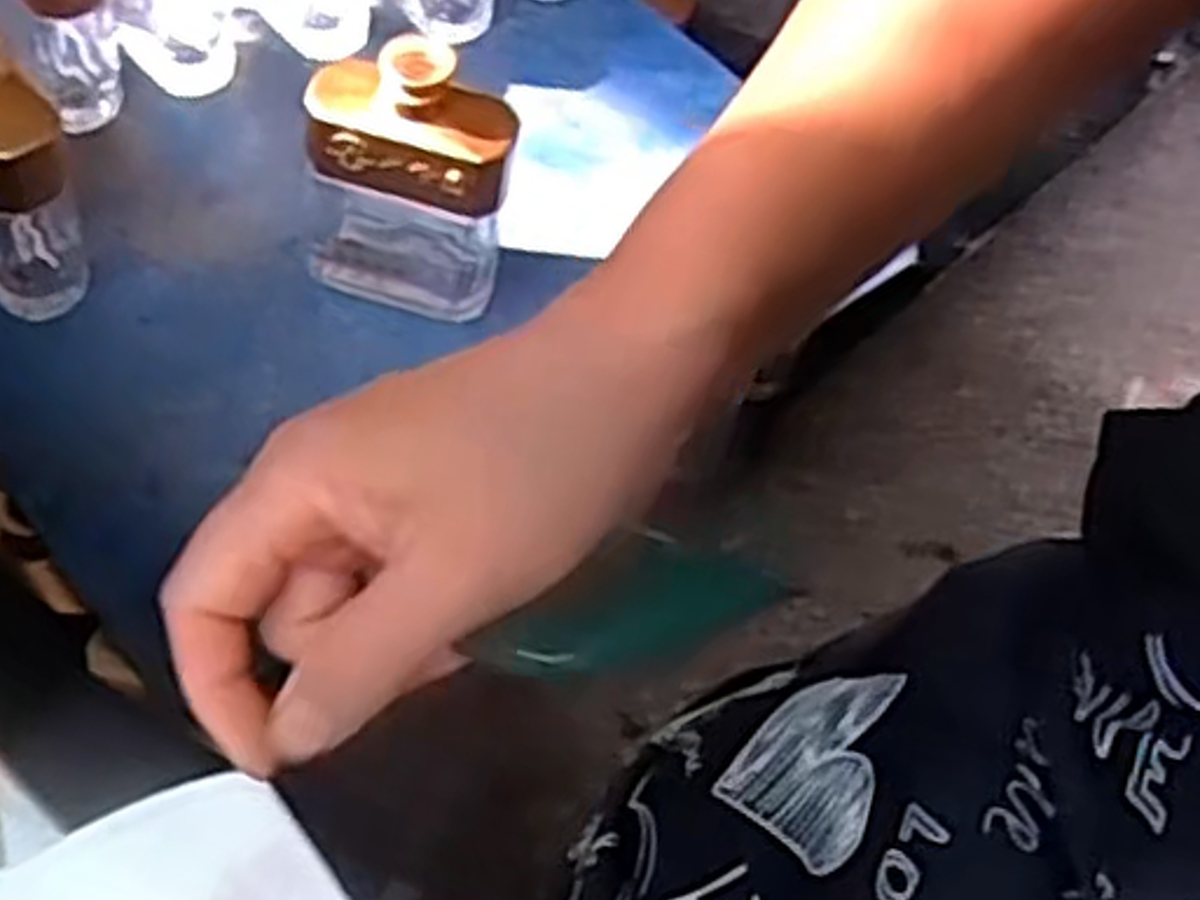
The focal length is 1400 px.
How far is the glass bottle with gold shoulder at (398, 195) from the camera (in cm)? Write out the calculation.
Endpoints: (412, 33), (412, 314)
Actual span ≈ 15.7 cm
Apparent span = 314 - 33 = 281 px
Distance from the camera = focal length × actual span / apparent span = 1400 × 15.7 / 281 = 78.2 cm
